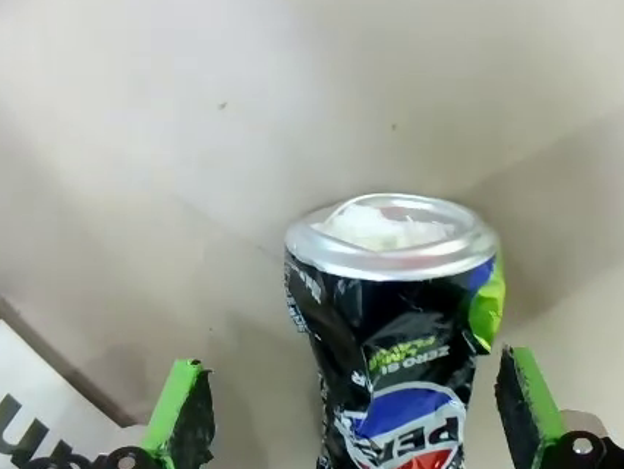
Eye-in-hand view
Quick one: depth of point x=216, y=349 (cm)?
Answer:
18.6 centimetres
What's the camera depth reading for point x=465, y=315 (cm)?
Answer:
13.1 centimetres
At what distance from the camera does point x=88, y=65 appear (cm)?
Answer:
15.2 centimetres
